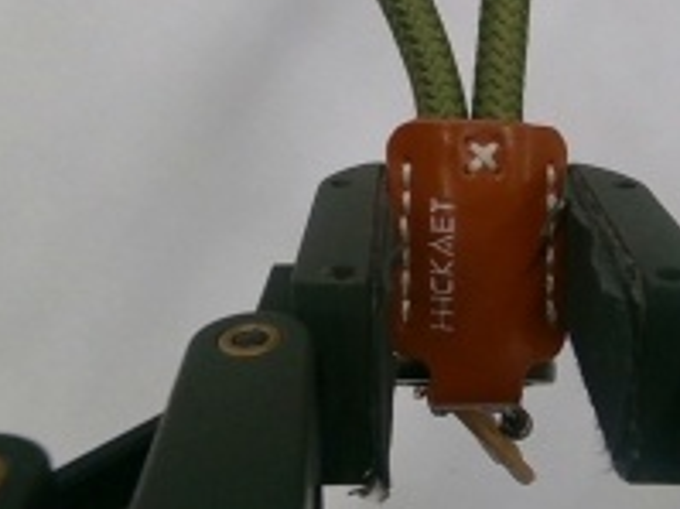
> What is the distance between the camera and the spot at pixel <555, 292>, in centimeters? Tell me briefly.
Roughly 10.7 centimeters.
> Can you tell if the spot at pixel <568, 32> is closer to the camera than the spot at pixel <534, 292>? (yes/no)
No
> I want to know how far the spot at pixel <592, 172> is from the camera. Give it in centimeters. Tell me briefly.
Somewhere near 10.9 centimeters.
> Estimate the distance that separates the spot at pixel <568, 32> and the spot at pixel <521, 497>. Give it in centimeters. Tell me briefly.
16.7 centimeters
